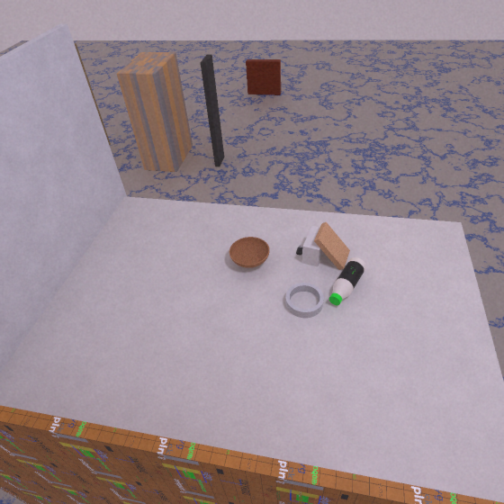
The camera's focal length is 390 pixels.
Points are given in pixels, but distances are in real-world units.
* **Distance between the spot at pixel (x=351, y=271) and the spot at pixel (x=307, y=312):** 16.4 cm
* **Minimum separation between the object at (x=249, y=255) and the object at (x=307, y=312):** 10.9 cm
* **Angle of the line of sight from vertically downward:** 46°
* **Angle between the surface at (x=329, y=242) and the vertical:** 41°
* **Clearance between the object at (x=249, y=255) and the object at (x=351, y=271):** 19.3 cm
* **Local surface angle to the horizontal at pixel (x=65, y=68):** 90°
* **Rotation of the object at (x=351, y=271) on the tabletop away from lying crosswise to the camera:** 57°
